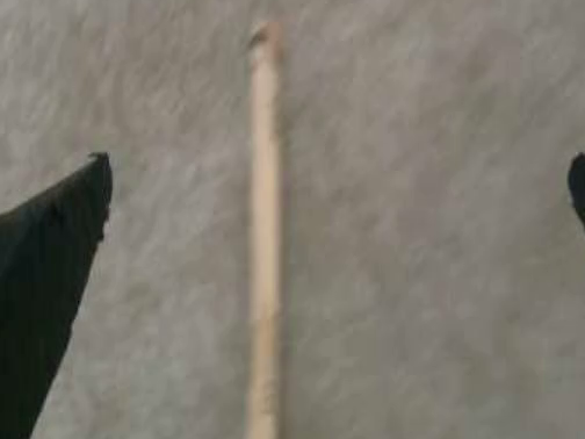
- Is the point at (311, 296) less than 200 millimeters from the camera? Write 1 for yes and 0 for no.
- 0
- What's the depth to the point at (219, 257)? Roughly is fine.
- 272 millimeters
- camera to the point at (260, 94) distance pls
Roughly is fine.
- 284 millimeters
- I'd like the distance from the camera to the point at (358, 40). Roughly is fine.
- 275 millimeters
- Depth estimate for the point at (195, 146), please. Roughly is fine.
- 289 millimeters
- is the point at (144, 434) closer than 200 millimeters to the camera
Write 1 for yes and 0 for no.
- 0
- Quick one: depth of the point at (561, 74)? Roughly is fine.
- 242 millimeters
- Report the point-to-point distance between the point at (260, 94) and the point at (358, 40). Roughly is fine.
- 53 millimeters
